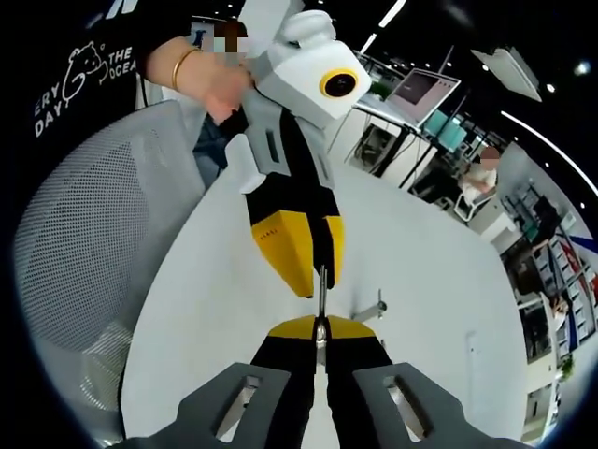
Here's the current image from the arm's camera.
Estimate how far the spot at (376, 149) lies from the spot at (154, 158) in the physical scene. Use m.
That's roughly 2.591 m.

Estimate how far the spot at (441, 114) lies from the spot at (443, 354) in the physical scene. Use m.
That's roughly 1.817 m.

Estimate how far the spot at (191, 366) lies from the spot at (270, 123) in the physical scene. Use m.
That's roughly 0.234 m.

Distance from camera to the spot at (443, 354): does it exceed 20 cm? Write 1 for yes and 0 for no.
1

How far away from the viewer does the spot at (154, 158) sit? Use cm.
Roughly 18.7 cm.

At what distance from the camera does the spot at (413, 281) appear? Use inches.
13.1 in, roughly.

